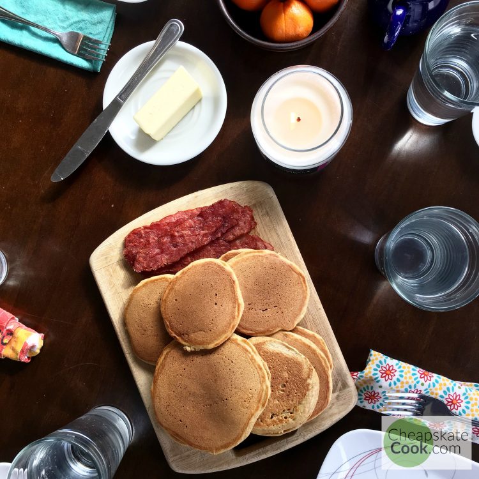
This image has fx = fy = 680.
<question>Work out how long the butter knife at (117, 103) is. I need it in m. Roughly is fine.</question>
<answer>0.22 m.</answer>
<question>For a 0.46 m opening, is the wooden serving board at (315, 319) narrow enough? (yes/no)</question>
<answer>Yes.</answer>
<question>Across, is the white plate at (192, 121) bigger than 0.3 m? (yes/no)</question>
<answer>No.</answer>
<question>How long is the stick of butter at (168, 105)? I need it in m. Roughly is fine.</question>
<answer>0.08 m.</answer>
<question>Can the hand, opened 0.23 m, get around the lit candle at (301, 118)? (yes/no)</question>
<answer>Yes.</answer>
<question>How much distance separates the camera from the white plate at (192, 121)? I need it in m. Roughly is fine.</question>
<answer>0.75 m.</answer>
